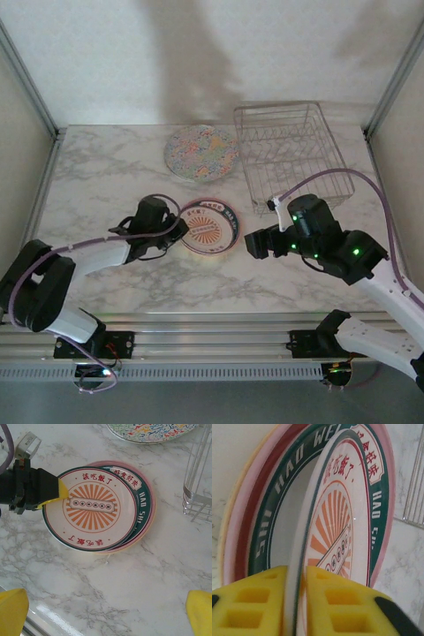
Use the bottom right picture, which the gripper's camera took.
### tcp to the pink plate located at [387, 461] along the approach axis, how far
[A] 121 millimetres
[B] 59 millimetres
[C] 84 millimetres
[A]

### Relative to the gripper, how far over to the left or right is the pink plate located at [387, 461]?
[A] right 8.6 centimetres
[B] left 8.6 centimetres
[A]

